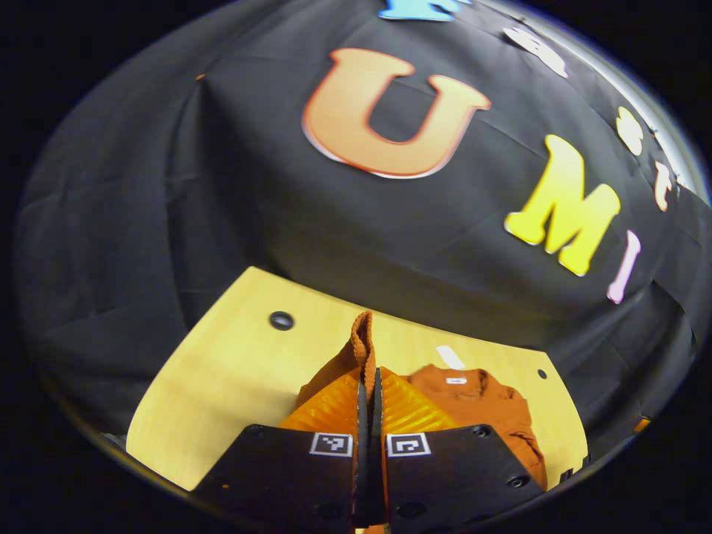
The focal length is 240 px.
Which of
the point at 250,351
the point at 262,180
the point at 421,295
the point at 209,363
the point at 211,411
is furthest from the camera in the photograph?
the point at 421,295

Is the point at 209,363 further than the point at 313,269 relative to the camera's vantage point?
No

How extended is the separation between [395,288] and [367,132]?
0.357 meters

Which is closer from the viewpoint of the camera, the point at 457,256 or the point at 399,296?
the point at 457,256

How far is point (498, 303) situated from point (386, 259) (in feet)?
1.030

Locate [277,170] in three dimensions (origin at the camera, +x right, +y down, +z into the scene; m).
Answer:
(-0.145, -0.195, 0.379)

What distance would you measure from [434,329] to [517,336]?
0.962ft

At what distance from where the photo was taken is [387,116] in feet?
1.055

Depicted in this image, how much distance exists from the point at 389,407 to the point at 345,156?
395 mm

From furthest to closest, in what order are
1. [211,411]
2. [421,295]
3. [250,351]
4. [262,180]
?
[421,295]
[262,180]
[250,351]
[211,411]

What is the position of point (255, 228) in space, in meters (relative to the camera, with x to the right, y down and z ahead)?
(-0.213, -0.093, 0.463)

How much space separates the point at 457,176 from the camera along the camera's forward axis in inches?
14.28

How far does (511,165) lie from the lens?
13.30 inches

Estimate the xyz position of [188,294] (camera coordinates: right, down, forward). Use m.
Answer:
(-0.457, 0.079, 0.524)

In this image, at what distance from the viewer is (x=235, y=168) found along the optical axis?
1.241 ft

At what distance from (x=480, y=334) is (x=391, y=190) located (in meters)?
0.494

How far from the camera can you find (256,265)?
537 mm

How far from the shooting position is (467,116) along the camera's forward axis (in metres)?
0.305

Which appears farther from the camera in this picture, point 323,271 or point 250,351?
point 323,271

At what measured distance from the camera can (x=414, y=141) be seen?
340 millimetres

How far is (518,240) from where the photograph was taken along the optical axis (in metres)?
0.408

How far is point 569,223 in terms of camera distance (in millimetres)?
369

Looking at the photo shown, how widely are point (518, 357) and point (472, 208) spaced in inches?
21.01
